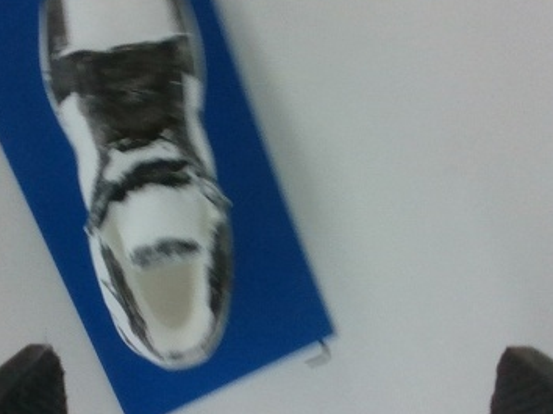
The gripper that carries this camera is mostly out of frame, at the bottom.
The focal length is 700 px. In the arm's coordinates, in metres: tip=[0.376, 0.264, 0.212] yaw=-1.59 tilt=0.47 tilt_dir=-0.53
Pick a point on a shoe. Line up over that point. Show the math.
Shoe: pixel (136, 161)
Going straight down, the gripper lands at: (180, 333)
Offset right in the image ≈ -0.015 m
Offset up in the image ≈ 0.052 m
Image right, in the arm's axes = (cos(yaw), sin(yaw)) = (cos(-1.59), sin(-1.59)) = (-0.019, -1.000)
Image up, in the arm's axes = (-sin(yaw), cos(yaw)) = (1.000, -0.019)
Move = offset right · image right + offset up · image up = -0.015 · (-0.019, -1.000) + 0.052 · (1.000, -0.019) = (0.052, 0.014) m
Goal = tip + move = (0.376, 0.264) + (0.052, 0.014) = (0.428, 0.278) m
Length of the move = √(0.052² + 0.014²) = 0.054 m
Lined up before the move (within 0.02 m)? 0.054 ≥ 0.02, so no
